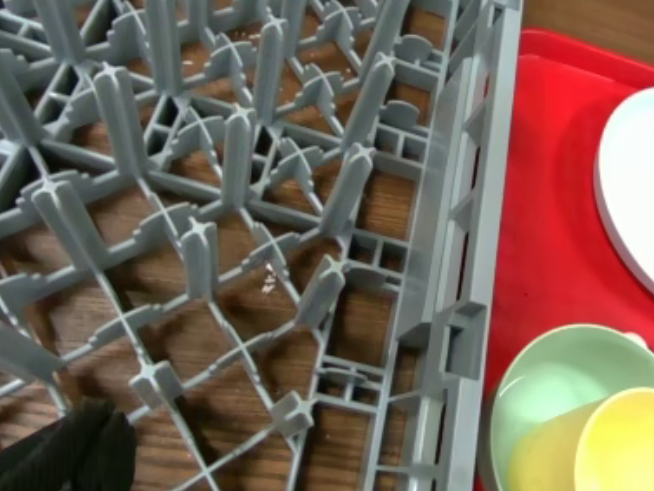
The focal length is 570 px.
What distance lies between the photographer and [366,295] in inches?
12.07

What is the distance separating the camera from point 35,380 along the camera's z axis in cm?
25.1

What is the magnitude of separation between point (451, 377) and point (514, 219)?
0.17 metres

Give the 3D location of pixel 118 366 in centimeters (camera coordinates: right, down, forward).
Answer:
(-9.5, 5.6, 27.8)

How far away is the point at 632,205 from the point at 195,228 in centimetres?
29.4

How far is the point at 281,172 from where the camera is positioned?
0.998ft

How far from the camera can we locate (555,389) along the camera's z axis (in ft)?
0.96

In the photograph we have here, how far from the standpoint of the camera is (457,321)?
228 mm

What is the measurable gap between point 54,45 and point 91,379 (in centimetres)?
16.6

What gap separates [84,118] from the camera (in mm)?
304

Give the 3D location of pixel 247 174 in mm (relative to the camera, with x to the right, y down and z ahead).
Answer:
(-36, -34, 272)

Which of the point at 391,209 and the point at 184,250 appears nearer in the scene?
the point at 184,250

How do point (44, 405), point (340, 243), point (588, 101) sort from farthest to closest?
point (588, 101), point (340, 243), point (44, 405)

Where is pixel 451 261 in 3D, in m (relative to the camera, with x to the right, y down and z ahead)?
(0.057, 0.007, 0.253)

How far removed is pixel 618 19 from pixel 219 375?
41.2cm

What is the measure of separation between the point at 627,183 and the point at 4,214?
0.36 m

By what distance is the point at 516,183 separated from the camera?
1.157ft

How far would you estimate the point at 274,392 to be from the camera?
0.927ft

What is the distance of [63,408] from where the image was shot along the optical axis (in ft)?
0.86

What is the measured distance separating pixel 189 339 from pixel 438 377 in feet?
0.42

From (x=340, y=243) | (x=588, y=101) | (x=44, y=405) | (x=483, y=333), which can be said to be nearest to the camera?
(x=483, y=333)

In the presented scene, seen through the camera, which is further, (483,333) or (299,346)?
(299,346)
